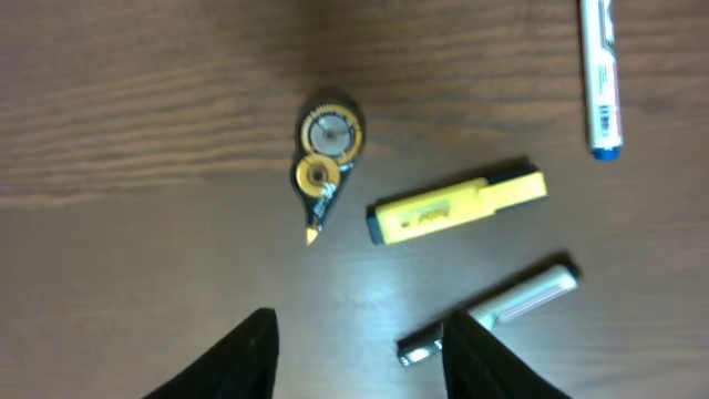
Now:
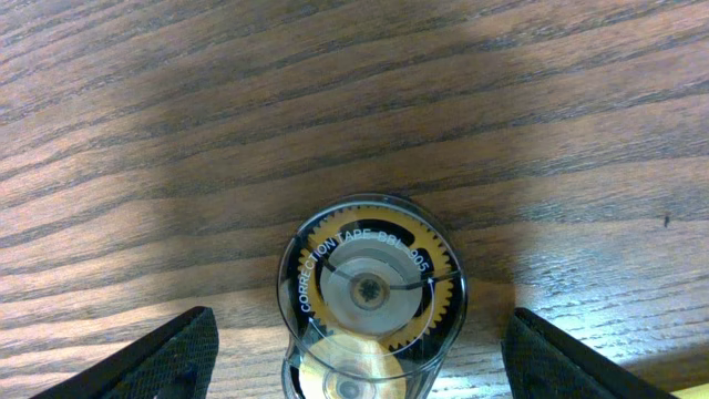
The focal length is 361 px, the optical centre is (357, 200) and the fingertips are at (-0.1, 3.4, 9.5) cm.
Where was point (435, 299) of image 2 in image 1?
[353, 141]
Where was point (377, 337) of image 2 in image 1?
[330, 155]
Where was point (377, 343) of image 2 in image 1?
[329, 157]
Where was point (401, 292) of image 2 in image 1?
[341, 135]
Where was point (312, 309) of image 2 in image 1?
[306, 142]
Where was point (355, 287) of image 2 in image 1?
[324, 134]
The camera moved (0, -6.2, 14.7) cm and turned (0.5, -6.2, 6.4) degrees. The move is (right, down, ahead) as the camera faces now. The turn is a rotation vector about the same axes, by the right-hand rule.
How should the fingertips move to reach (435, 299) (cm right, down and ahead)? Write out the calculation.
In image 1: (353, 141)
Lens distortion: small
Corrected for the turn = (353, 141) rotated by (-0.5, 6.2, -6.4) degrees = (386, 143)
Shift in y = 143 - 299 = -156 px
Pixels from centre = 143 - 200 = -57 px
Depth = (focal length * move down - pixels from centre * move ahead) / shift = (361 * (-6.2) - (-57) * 14.7) / (-156) = (-2238.2 - (-837.9)) / (-156) = -1400.3 / (-156) = 9.0 cm
Right of the camera = (x - centre x) * depth / focal length = (435 - 357) * 9.0 / 361 = 1.9 cm
Down from the camera = (y - centre y) * depth / focal length = (299 - 200) * 9.0 / 361 = 2.5 cm
Offset = (right, down, depth) - fingertips = (1.9, 2.5, 9.0) - (-0.1, 3.4, 9.5) = (2.0, -0.9, -0.5) cm
Between the fingers? maybe
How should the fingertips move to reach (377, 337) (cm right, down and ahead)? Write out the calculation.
In image 1: (330, 155)
Lens distortion: small
Corrected for the turn = (330, 155) rotated by (-0.5, 6.2, -6.4) degrees = (364, 159)
Shift in y = 159 - 337 = -178 px
Pixels from centre = 159 - 200 = -41 px
Depth = (focal length * move down - pixels from centre * move ahead) / shift = (361 * (-6.2) - (-41) * 14.7) / (-178) = (-2238.2 - (-602.7)) / (-178) = -1635.5 / (-178) = 9.2 cm
Right of the camera = (x - centre x) * depth / focal length = (377 - 357) * 9.2 / 361 = 0.5 cm
Down from the camera = (y - centre y) * depth / focal length = (337 - 200) * 9.2 / 361 = 3.5 cm
Offset = (right, down, depth) - fingertips = (0.5, 3.5, 9.2) - (-0.1, 3.4, 9.5) = (0.6, 0.1, -0.3) cm
Between the fingers? yes
